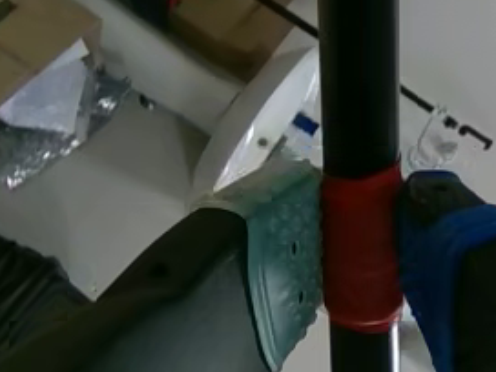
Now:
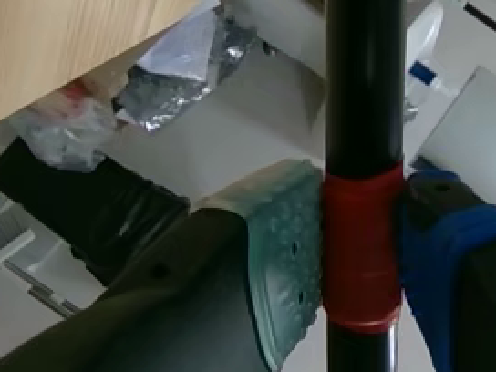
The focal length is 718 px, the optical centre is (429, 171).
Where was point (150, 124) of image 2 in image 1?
[12, 180]
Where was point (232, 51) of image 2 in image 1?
[104, 103]
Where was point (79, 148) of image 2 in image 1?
out of view
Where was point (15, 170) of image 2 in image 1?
out of view
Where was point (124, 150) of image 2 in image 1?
out of view
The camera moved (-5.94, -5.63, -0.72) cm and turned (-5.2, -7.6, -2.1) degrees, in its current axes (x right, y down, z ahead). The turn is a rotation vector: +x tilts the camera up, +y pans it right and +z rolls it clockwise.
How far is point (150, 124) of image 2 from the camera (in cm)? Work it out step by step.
In image 1: (12, 180)
Lens distortion: too large to triangulate
Estimated depth ≈ 196.6 cm
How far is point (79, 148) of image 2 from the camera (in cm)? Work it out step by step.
In image 1: out of view, so can't triangulate
Estimated depth ≈ 187.0 cm
